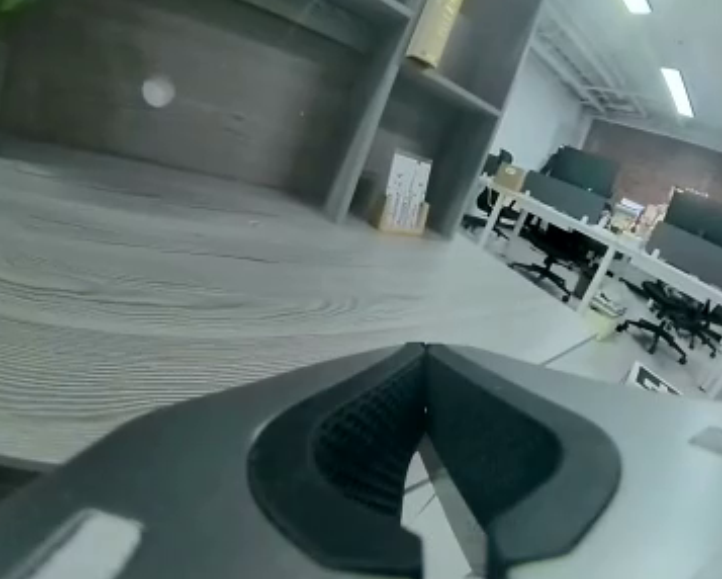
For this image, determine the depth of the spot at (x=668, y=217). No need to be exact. about 56 inches
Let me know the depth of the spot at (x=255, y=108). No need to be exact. about 17 inches
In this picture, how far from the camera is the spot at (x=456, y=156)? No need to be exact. about 23 inches
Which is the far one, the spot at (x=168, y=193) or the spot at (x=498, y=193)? the spot at (x=498, y=193)
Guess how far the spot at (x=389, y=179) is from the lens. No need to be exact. about 19 inches
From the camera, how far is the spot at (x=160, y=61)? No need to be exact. about 13 inches
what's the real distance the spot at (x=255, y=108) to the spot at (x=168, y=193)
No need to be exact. about 8 inches
